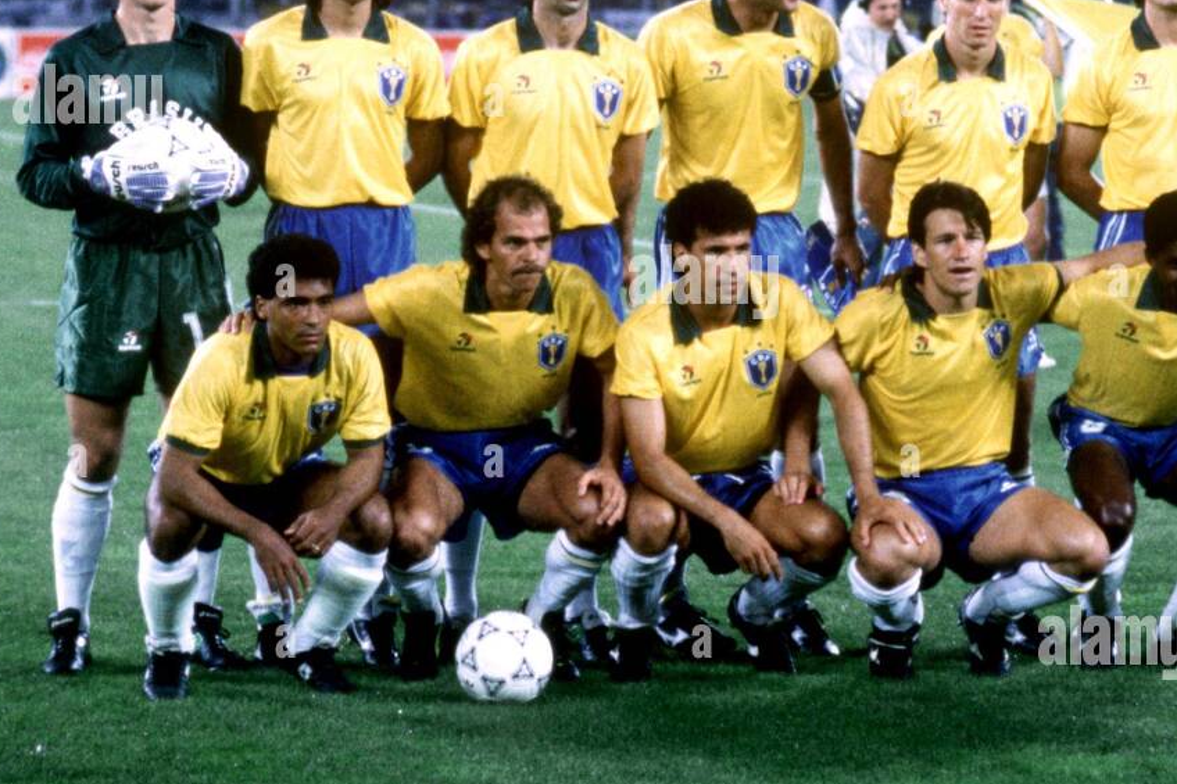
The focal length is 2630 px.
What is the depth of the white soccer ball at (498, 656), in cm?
605.5
